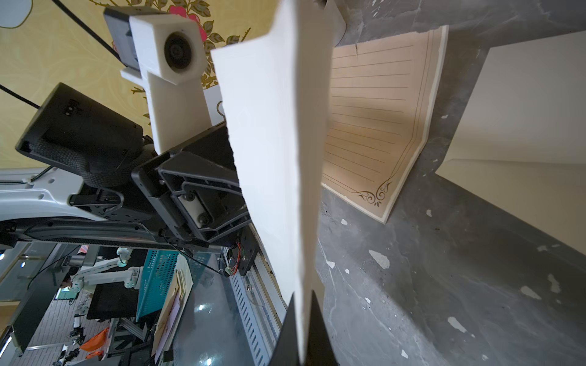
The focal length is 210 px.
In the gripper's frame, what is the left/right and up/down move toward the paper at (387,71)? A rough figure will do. Shift 10cm right and 9cm up.
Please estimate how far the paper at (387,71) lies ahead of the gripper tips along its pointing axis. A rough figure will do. Approximately 21cm.
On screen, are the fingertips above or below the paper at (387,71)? The fingertips appear below the paper at (387,71) in the picture.
